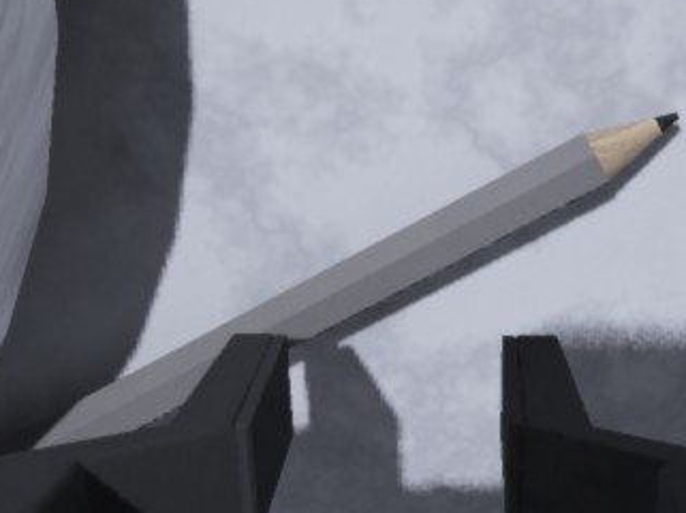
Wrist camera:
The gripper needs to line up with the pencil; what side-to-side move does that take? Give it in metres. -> 0.009 meters left
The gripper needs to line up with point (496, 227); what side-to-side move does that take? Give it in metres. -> 0.014 meters right
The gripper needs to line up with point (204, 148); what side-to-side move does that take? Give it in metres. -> 0.029 meters left
